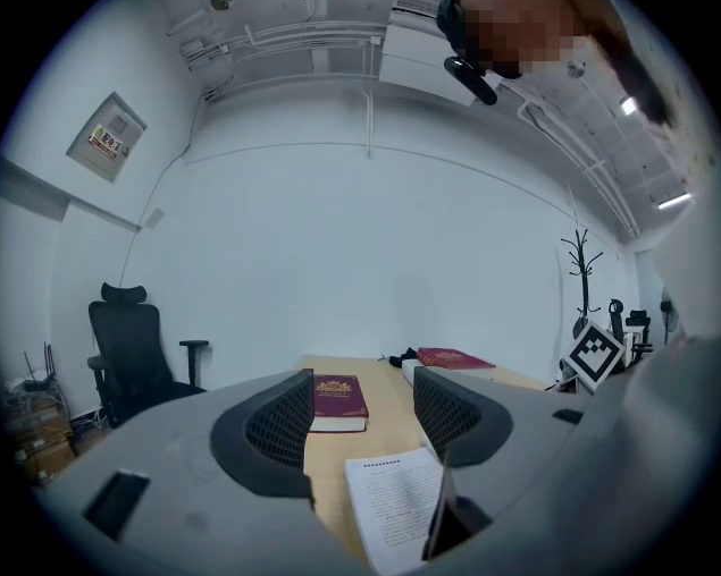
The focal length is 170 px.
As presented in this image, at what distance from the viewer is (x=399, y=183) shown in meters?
0.964

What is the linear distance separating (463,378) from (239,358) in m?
1.103

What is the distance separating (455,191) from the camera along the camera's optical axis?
0.988m

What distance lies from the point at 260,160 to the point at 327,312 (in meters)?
1.139

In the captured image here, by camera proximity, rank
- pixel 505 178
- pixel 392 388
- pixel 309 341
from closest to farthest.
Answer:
pixel 392 388
pixel 309 341
pixel 505 178

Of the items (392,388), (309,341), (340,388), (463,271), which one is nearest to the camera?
(340,388)

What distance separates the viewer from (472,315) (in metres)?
0.918

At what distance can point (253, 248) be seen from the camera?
87.6cm

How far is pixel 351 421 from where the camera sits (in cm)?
30.7

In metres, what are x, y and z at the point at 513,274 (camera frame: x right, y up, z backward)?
(1.078, 0.090, -0.962)

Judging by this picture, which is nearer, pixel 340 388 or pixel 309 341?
pixel 340 388

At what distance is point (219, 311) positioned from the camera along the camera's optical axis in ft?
2.724

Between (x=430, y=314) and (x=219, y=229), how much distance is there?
1.371 metres

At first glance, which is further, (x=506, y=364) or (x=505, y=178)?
(x=505, y=178)

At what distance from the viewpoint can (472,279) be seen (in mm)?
937

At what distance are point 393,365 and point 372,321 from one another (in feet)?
0.802

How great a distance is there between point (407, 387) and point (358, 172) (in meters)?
1.162

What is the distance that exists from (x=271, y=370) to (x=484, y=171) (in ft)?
6.662

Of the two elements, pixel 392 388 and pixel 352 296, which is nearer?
pixel 392 388

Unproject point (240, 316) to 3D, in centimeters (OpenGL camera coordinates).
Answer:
(-66.6, -16.1, -83.7)

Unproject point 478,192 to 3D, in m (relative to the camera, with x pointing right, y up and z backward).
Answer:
(0.860, 0.704, -1.003)

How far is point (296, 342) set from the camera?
848 millimetres

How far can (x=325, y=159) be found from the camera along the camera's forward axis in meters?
0.952
